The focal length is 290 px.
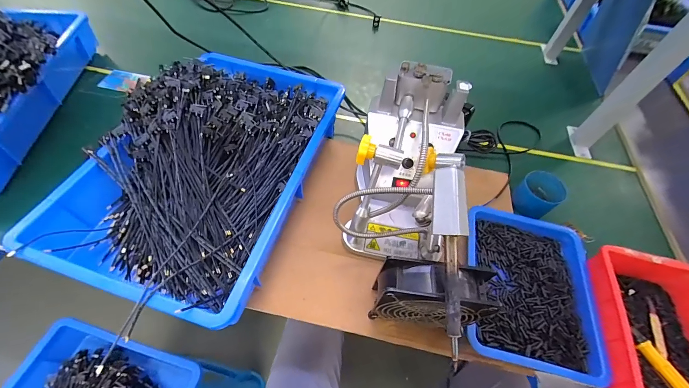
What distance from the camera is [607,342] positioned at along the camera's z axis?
36.7cm

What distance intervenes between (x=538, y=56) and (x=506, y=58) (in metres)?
0.08

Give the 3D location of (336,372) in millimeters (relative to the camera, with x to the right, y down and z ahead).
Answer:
(-15, 323, 531)

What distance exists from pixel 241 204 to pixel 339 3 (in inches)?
29.10

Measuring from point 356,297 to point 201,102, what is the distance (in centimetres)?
38.0

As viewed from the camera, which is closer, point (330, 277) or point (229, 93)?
point (330, 277)

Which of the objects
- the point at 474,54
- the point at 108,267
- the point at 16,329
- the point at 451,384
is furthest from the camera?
the point at 16,329

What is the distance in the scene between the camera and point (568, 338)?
37.8 cm

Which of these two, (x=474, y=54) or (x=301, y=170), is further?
(x=474, y=54)

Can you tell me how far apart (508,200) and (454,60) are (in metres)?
0.61

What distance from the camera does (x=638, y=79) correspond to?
484 mm

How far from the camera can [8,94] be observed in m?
0.45

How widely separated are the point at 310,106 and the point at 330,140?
8.7 centimetres

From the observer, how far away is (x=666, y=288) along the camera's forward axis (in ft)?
1.30

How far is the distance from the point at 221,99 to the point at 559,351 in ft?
1.96

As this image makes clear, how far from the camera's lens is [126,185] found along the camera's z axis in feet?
1.35

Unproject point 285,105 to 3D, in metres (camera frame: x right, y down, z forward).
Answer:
(-0.099, -0.149, 0.493)

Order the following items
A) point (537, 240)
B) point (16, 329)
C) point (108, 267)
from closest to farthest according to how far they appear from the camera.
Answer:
point (108, 267)
point (537, 240)
point (16, 329)

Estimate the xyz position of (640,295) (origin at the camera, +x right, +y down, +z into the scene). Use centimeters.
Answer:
(42.0, 14.4, 41.7)

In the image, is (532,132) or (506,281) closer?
(506,281)

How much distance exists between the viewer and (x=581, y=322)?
0.39 meters

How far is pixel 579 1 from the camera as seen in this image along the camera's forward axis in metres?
0.68

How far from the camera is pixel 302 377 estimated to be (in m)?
0.49
